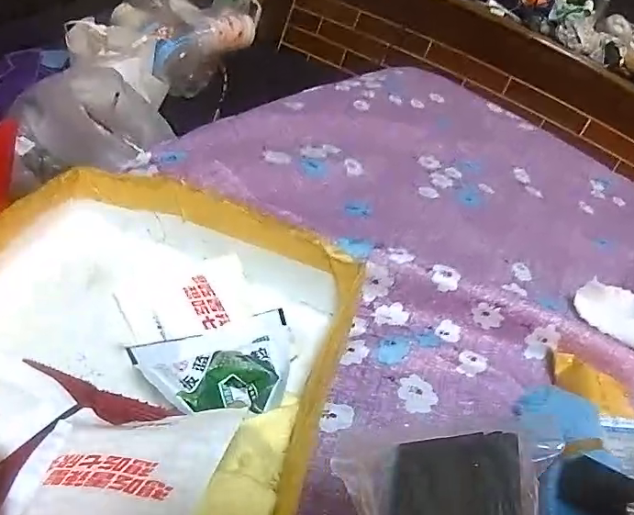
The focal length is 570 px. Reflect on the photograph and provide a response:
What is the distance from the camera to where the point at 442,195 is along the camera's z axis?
0.49 metres

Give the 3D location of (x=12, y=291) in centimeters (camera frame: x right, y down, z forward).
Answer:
(-16.3, 0.6, 27.0)

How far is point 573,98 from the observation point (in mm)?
1141

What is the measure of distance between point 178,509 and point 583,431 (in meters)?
0.16

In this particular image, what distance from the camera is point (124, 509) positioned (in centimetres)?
14.8

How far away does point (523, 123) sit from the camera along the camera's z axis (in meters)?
0.73

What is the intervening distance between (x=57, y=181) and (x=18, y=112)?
2.396 ft

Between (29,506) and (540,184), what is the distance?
1.868 feet

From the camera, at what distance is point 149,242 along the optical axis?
32.5 centimetres

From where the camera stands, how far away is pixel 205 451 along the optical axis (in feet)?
0.56

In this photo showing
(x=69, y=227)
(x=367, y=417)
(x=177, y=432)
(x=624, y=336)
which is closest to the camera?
(x=177, y=432)

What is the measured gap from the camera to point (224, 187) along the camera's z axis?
38.8 cm

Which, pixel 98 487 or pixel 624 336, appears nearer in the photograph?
pixel 98 487

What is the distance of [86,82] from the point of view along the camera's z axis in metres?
0.91

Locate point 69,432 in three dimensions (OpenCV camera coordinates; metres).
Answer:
(-0.097, 0.058, 0.193)

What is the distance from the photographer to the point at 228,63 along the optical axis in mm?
1326

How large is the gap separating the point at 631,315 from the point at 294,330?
0.876 feet

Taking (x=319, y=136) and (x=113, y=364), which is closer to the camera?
(x=113, y=364)

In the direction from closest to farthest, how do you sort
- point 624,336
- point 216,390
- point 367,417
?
point 216,390
point 367,417
point 624,336

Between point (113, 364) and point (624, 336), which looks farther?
point (624, 336)

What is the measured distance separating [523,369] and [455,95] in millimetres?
502

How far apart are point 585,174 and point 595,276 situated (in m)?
0.25

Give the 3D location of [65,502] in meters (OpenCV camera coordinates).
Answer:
(-0.083, 0.069, 0.154)
